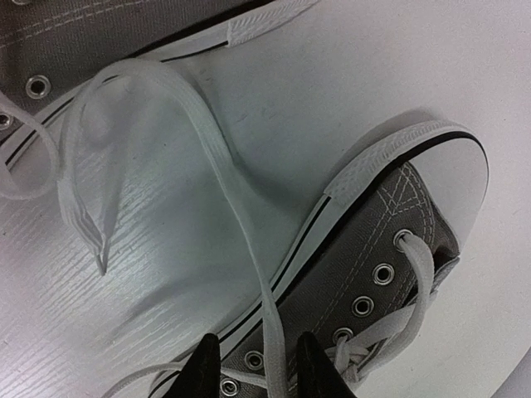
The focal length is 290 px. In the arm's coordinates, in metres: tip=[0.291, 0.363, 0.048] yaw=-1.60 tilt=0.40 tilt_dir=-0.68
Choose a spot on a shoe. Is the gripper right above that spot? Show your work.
Shoe: at (377, 246)
Where the gripper would land: (261, 332)
Error right in the image ≈ 0.048 m
Error up in the image ≈ 0.029 m
Image right, in the arm's axes = (cos(yaw), sin(yaw)) = (cos(-1.60), sin(-1.60)) = (-0.029, -1.000)
Image up, in the arm's axes = (-sin(yaw), cos(yaw)) = (1.000, -0.029)
Move = error right × image right + error up × image up = 0.048 × (-0.029, -1.000) + 0.029 × (1.000, -0.029) = (0.028, -0.049) m
New position = tip + move = (0.291, 0.363) + (0.028, -0.049) = (0.319, 0.314) m
Distance to move = √(0.028² + (-0.049)²) = 0.056 m
Lined up (within 0.02 m)? 0.056 ≥ 0.02, so no
